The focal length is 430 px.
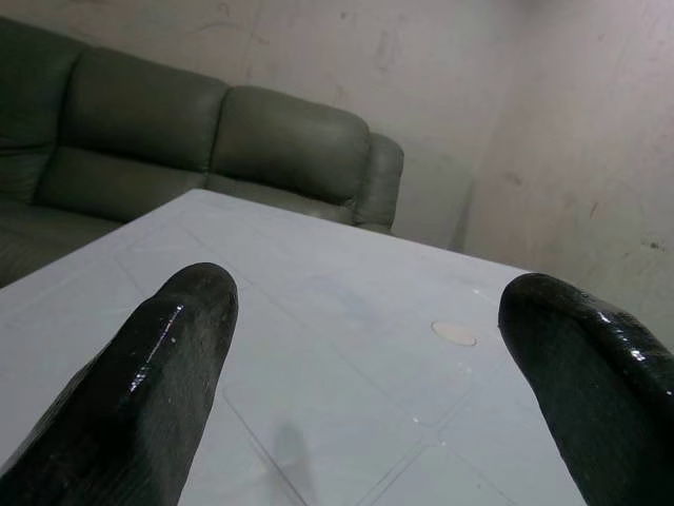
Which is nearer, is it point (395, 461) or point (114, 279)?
point (395, 461)

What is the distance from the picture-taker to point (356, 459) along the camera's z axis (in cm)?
24.7

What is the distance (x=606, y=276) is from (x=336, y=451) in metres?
1.004

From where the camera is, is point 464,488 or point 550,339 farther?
point 464,488

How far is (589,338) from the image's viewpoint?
0.235ft

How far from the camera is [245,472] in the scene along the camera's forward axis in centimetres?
21.6

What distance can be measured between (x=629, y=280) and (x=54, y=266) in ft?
3.537

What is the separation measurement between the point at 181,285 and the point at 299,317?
12.67 inches

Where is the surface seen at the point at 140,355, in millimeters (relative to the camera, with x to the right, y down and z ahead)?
(-30, 15, 63)

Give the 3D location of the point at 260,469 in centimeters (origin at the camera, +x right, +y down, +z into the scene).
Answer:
(-4.3, 11.3, 22.0)

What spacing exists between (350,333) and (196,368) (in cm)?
32.9

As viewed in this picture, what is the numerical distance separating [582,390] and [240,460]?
196mm

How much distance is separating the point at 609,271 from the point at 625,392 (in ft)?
3.698

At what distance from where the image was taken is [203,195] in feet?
2.463

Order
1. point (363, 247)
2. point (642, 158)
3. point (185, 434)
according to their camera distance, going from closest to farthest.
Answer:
point (185, 434), point (363, 247), point (642, 158)

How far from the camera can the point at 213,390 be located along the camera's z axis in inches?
3.53

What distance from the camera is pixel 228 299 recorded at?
96 millimetres

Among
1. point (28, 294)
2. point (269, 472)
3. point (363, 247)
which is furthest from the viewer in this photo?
point (363, 247)

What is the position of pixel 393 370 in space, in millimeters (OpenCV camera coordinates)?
(42, 99, 357)

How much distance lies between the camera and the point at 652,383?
61 mm

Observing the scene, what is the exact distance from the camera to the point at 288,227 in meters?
0.712

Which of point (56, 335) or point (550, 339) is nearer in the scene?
point (550, 339)

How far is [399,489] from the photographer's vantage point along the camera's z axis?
0.768 feet
